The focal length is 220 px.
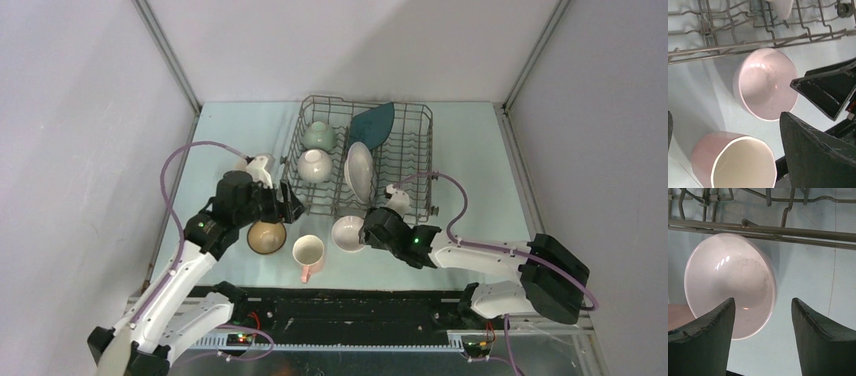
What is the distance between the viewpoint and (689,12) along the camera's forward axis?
0.324 m

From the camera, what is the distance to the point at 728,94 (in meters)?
0.359

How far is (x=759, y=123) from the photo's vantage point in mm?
391

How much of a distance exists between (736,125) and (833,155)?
29.5 cm

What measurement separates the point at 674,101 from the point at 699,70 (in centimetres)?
6.3

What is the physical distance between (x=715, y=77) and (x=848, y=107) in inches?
7.63

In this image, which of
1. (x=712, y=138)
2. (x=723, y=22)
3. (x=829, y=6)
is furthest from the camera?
(x=829, y=6)

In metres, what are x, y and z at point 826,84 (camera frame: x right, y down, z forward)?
(0.082, -0.013, 0.300)

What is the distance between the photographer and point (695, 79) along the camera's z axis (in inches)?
12.93

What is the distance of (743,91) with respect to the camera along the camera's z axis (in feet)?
1.209

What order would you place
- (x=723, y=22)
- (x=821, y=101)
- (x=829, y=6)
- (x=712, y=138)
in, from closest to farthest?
(x=712, y=138) → (x=821, y=101) → (x=723, y=22) → (x=829, y=6)

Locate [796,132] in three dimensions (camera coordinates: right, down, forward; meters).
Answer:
(0.017, 0.020, 0.117)

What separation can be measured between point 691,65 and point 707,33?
0.190ft

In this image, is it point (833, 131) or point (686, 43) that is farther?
point (833, 131)

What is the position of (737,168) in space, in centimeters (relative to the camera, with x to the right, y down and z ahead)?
(-3.4, 10.3, 30.2)

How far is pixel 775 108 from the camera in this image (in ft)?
1.223

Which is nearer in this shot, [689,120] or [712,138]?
[712,138]

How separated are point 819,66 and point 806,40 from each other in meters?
0.062

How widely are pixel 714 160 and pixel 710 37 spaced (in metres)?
0.200

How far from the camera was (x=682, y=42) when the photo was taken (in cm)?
31.6

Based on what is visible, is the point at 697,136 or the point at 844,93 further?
the point at 697,136

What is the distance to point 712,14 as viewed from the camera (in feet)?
1.135

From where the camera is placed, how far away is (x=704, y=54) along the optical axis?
1.107ft
